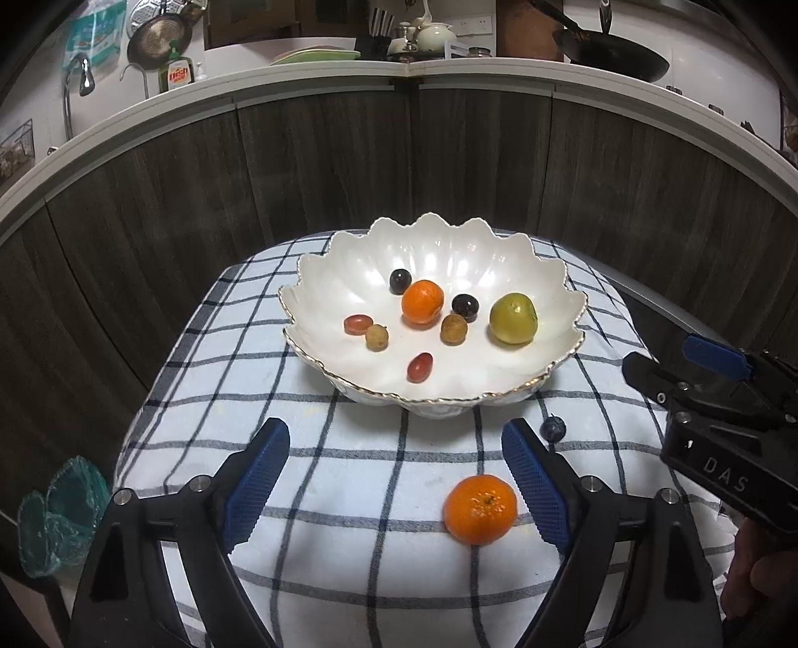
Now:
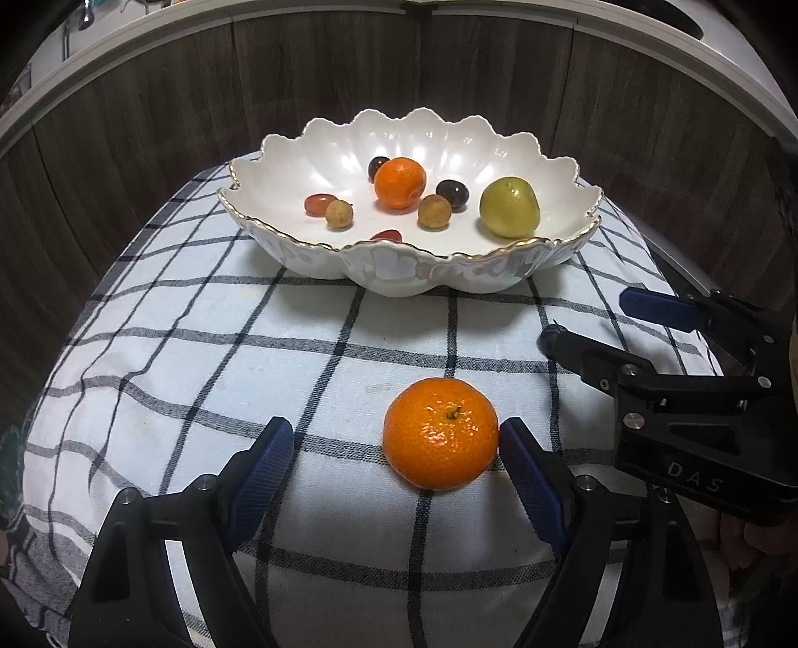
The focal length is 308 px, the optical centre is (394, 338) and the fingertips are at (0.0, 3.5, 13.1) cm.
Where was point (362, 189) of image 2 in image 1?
[388, 301]
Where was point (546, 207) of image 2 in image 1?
[541, 311]
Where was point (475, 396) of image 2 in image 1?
[502, 485]
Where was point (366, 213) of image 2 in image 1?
[397, 330]
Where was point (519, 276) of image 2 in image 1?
[528, 394]
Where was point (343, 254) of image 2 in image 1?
[399, 400]
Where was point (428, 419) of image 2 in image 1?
[474, 505]
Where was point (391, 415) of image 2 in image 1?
[448, 504]
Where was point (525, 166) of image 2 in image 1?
[521, 269]
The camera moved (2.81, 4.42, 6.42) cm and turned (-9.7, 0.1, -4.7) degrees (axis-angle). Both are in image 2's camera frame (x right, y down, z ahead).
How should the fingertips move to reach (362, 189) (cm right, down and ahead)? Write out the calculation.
Same point in image 1: (388, 301)
Lens distortion: too large to triangulate
Estimated depth ≈ 27.2 cm
Right of the camera ≈ -3.1 cm
Down from the camera ≈ -14.5 cm
From the fingertips = (right, down, depth) - fingertips = (-3.1, -14.5, 27.2) - (0.0, 3.5, 13.1) = (-3.1, -18.0, 14.1) cm
Is that point where the fingertips would close? no
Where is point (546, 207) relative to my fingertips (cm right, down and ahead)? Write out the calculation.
Same point in image 1: (541, 311)
Lens distortion: too large to triangulate
Estimated depth ≈ 22.1 cm
Right of the camera ≈ 12.9 cm
Down from the camera ≈ -11.2 cm
From the fingertips = (right, down, depth) - fingertips = (12.9, -11.2, 22.1) - (0.0, 3.5, 13.1) = (12.9, -14.7, 9.0) cm
Is that point where the fingertips would close? no
